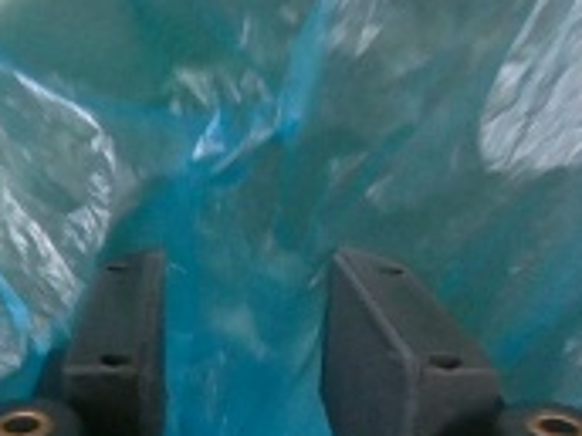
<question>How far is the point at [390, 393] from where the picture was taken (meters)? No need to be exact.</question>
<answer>~0.08 m.</answer>
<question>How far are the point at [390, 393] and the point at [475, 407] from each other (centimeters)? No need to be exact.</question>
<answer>~1 cm.</answer>
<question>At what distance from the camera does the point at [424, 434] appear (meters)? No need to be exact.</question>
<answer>~0.08 m.</answer>
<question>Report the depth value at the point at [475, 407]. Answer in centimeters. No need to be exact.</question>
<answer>~8 cm.</answer>
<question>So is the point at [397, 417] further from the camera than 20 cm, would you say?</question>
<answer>No.</answer>
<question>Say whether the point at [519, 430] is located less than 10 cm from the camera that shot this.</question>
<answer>Yes.</answer>
